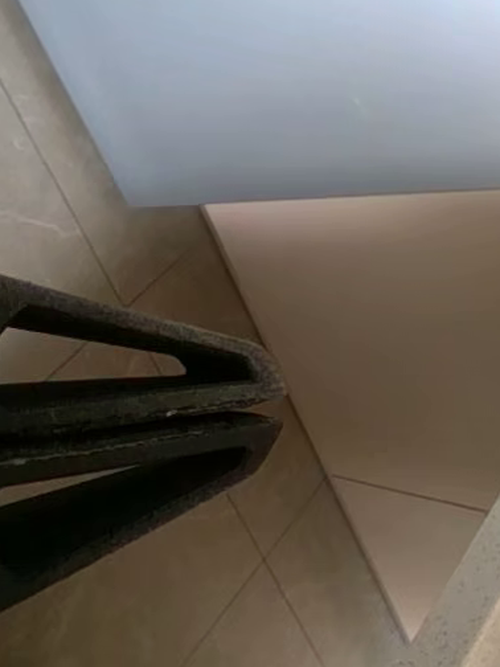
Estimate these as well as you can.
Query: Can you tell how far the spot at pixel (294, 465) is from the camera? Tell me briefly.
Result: About 1.616m from the camera.
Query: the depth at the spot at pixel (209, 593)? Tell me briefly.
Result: 1.487m from the camera.
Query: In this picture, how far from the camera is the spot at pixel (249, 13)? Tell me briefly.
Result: Roughly 0.928m.
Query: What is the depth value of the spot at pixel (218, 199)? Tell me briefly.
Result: About 1.158m from the camera.
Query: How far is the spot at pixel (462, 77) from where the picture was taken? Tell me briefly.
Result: Roughly 0.829m.
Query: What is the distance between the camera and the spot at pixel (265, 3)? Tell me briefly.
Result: It's 0.909m away.
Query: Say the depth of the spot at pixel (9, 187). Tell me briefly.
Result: 1.166m.
